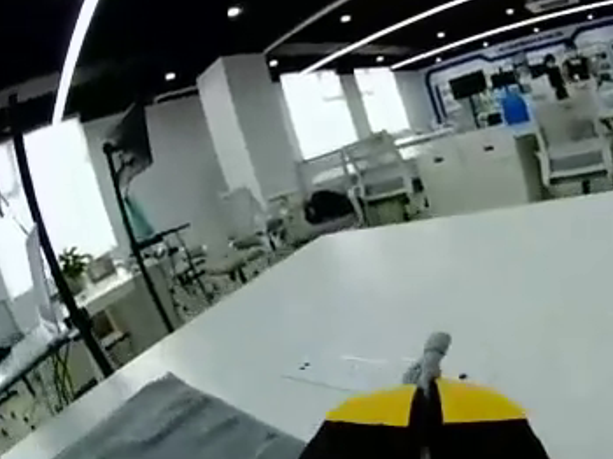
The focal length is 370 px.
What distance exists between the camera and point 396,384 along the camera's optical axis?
0.384 m

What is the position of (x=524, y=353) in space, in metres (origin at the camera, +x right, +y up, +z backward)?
(0.222, -0.136, -0.328)

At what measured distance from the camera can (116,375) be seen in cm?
71.5

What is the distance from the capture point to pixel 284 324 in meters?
0.670

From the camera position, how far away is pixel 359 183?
2.979 meters

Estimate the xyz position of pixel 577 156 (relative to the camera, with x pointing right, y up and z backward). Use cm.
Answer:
(169.3, 47.4, -187.7)

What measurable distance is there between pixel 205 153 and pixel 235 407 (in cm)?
509.1

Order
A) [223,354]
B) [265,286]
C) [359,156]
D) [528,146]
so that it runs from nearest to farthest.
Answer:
1. [223,354]
2. [265,286]
3. [528,146]
4. [359,156]

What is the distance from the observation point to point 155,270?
7.321 ft

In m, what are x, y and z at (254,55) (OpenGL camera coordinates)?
(-0.823, 2.314, -4.661)

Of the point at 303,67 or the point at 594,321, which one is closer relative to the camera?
the point at 594,321

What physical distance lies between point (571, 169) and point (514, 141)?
17.42 inches

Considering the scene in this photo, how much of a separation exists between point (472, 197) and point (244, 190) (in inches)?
86.55

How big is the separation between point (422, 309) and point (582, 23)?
21.765 ft

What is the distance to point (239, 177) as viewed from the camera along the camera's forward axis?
4674mm

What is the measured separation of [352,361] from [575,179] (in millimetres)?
2243

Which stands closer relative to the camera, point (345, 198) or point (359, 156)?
point (345, 198)

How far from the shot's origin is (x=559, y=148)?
197.2 centimetres

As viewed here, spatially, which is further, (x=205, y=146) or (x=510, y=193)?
(x=205, y=146)

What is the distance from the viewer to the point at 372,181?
299.4 cm

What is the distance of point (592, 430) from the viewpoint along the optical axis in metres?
0.196

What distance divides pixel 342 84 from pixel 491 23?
2.739 metres

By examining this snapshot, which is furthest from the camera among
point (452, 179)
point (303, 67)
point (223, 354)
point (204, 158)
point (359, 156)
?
point (303, 67)
